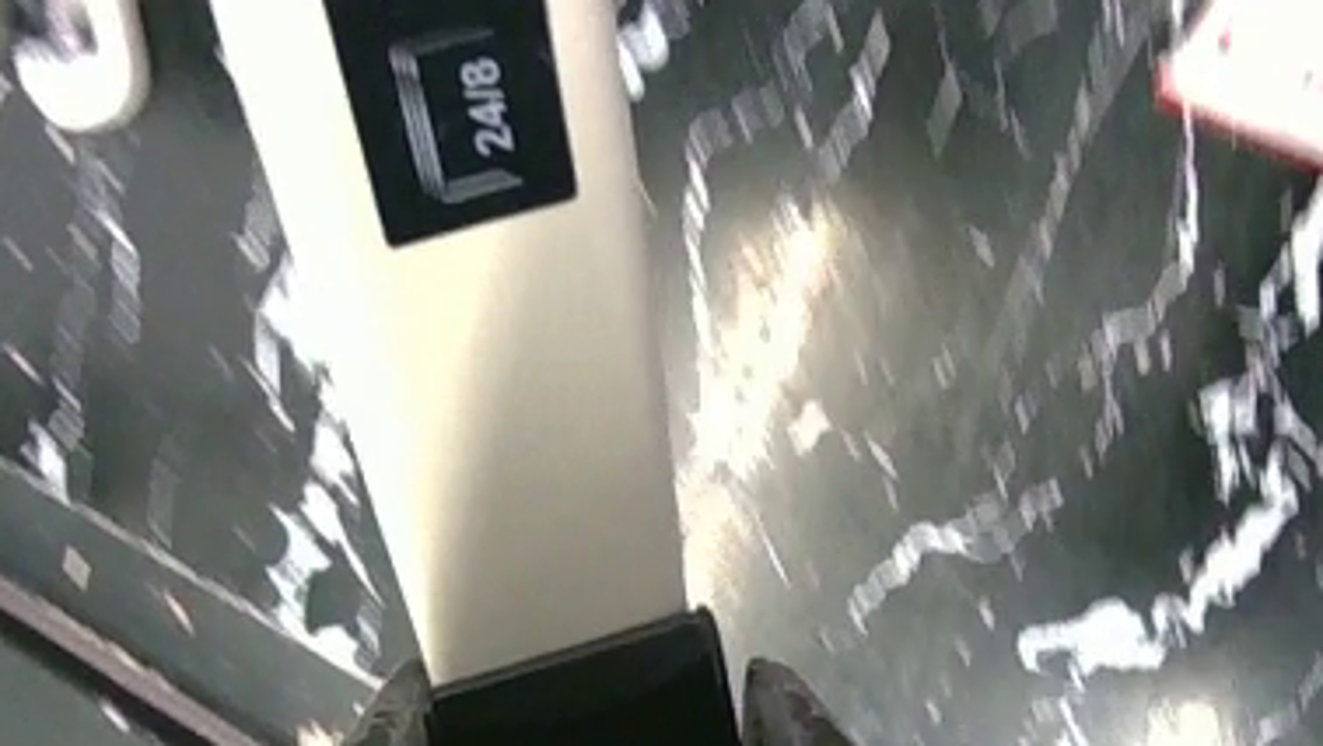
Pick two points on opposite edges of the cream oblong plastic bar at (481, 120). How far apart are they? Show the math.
Actual size ≈ 2.8 cm
Endpoints: (272, 182), (618, 81)
Apparent size = √((618 − 272)² + (182 − 81)²) = 360 px
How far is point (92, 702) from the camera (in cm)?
34.0
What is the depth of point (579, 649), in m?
0.12
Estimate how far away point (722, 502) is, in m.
0.26
